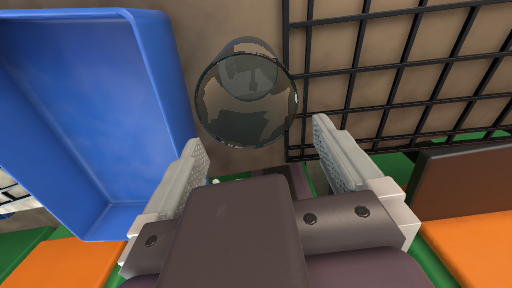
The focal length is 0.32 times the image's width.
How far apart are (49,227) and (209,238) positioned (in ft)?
9.17

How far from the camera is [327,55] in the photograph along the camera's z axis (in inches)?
10.12

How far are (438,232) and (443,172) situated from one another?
28.5 cm

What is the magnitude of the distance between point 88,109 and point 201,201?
1.144 feet

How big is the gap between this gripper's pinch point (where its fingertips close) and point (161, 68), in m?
0.14

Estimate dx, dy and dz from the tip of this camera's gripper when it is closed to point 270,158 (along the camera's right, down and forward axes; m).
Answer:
(0.028, 0.032, 0.203)

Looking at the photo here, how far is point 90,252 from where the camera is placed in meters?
1.04

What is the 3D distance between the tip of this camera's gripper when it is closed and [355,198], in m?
0.10

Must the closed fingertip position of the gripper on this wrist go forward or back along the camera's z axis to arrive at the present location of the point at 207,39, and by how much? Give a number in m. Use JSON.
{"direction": "forward", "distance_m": 0.084}

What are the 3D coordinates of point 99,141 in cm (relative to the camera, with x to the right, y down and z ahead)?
(-27.6, -0.4, 32.2)

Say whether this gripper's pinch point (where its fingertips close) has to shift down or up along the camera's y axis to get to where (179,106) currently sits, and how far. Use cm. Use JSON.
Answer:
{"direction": "up", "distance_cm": 4.6}

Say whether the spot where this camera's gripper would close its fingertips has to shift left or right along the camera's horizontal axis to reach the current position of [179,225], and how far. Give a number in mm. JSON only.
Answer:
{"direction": "left", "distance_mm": 21}

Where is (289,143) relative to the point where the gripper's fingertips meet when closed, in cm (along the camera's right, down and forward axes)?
(6.2, 0.3, 18.4)

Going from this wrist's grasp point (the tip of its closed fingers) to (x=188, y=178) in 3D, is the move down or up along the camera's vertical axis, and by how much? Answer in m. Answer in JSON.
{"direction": "down", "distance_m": 0.026}

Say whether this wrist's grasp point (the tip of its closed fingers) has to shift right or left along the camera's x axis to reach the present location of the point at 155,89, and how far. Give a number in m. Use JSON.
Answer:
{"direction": "left", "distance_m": 0.105}

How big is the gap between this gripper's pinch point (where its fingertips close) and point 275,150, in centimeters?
19.6

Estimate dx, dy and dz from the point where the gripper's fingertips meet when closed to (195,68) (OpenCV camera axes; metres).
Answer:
(-0.088, -0.105, 0.104)

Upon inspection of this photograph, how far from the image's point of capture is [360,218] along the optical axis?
6.1 cm

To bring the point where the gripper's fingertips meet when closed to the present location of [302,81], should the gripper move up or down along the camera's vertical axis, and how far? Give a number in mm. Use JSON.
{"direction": "up", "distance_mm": 91}

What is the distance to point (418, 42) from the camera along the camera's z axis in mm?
251
